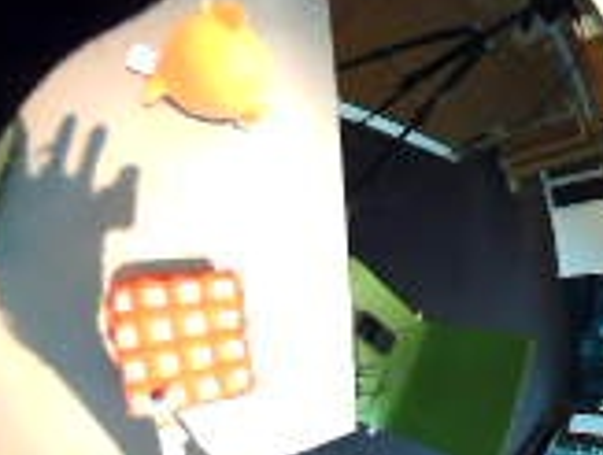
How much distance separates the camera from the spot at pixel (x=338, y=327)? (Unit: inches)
I'd estimate 14.5in.
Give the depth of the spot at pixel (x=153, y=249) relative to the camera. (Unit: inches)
Estimated at 10.8in.
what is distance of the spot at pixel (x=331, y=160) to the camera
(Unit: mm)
Its depth is about 427mm.
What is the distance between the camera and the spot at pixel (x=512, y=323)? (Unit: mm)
The depth is 2193mm.
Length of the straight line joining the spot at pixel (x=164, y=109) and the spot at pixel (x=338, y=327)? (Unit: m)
I'd say 0.362m.
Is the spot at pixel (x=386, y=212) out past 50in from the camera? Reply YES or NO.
YES.
